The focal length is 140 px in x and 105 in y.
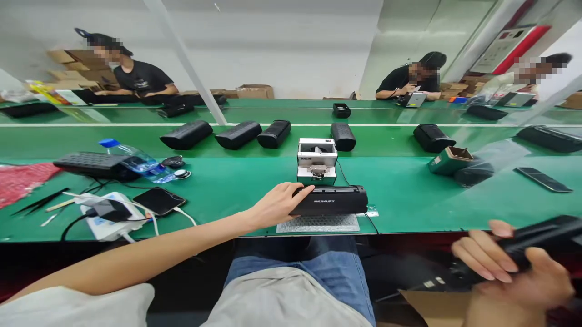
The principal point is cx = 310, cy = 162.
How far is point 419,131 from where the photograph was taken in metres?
0.792

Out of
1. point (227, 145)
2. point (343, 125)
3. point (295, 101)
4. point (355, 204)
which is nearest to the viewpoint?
point (355, 204)

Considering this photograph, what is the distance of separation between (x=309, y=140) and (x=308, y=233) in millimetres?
380

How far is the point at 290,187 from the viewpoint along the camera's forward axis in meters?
0.352

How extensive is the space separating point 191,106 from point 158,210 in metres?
1.255

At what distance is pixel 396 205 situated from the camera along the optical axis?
47.6 cm

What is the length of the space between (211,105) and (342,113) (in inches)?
32.66

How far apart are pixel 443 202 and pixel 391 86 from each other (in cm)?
170.1

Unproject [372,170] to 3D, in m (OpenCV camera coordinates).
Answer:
(0.257, 0.043, 0.590)

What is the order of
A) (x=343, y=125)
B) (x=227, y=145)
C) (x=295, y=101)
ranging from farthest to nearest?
(x=295, y=101)
(x=343, y=125)
(x=227, y=145)

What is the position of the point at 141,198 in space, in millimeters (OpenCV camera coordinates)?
(-552, 154, 465)

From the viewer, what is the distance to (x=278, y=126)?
708mm

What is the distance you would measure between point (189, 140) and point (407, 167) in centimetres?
102.4

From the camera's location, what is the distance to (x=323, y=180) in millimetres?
478

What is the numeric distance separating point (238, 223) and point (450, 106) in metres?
2.401

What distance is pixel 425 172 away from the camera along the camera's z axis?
1.975 ft

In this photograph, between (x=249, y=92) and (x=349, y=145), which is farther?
(x=249, y=92)

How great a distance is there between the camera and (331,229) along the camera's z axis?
0.389 m

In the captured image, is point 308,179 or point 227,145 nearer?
point 308,179

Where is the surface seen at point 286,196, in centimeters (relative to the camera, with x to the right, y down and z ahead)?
(-5.7, 10.6, 33.6)

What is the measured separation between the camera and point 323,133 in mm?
865

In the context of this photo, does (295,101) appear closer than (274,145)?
No

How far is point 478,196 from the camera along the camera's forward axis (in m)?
0.503
